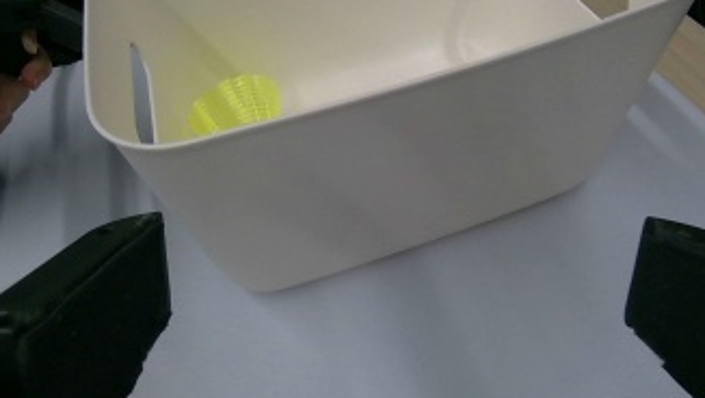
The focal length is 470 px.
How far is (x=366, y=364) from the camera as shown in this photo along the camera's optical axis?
25.6cm

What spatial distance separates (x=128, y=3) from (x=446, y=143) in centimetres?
19.2

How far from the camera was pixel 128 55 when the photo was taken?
0.239 metres

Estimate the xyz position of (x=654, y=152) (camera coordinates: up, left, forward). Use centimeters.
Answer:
(3.2, -20.4, 31.7)

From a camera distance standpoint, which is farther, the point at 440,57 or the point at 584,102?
the point at 440,57

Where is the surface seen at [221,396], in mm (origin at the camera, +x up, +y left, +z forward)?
(-106, 70, 252)

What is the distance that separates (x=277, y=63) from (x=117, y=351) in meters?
0.304

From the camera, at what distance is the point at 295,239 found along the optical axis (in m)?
0.231

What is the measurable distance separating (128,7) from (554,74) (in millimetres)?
222

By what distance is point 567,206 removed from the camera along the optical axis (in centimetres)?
29.9

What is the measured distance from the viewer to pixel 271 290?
273mm

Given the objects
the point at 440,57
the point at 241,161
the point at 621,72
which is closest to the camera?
the point at 241,161

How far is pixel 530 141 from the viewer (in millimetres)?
224

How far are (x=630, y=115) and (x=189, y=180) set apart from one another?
31.2cm

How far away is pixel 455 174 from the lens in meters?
0.226

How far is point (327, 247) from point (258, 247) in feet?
0.123

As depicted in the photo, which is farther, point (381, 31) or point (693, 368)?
point (381, 31)

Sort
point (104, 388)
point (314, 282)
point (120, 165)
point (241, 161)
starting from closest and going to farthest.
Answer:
1. point (104, 388)
2. point (241, 161)
3. point (314, 282)
4. point (120, 165)

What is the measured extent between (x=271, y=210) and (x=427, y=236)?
0.353 feet

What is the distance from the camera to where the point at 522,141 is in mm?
221

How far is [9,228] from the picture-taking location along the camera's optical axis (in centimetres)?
32.4

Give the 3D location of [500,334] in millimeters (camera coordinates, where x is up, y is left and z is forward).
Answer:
(-74, -81, 258)

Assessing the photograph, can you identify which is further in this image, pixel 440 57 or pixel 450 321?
pixel 440 57
